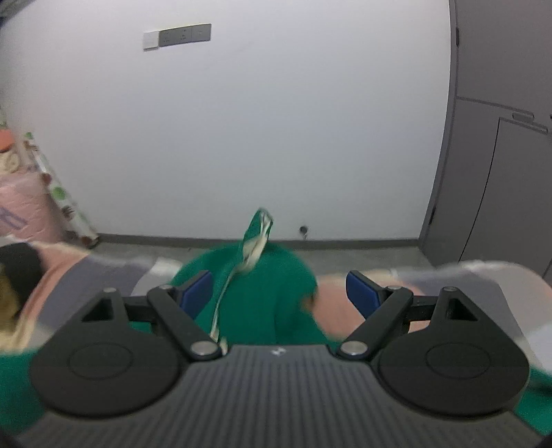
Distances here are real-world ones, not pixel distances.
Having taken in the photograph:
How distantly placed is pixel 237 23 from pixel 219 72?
265 mm

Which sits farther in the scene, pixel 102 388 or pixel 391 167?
pixel 391 167

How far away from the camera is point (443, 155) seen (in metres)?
1.22

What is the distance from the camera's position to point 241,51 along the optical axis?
1.01 metres

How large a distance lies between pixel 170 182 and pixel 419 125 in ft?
4.46

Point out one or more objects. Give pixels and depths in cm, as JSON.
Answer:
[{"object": "white wall", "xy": [276, 121], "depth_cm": 115.3}]

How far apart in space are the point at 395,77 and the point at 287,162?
728 mm

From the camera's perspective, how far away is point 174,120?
43.90 inches

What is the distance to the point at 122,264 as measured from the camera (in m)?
0.34

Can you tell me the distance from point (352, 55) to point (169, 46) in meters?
0.89

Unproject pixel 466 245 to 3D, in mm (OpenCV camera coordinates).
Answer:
(920, 138, 1030)

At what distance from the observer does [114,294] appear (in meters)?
0.07

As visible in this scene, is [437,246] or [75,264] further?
[437,246]

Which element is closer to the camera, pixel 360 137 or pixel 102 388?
pixel 102 388

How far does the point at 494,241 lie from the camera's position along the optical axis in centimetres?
83.7

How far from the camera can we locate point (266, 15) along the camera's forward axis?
3.061 feet

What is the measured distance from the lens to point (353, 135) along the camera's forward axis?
1.20m

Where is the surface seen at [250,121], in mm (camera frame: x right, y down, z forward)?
(-146, -455, 1145)
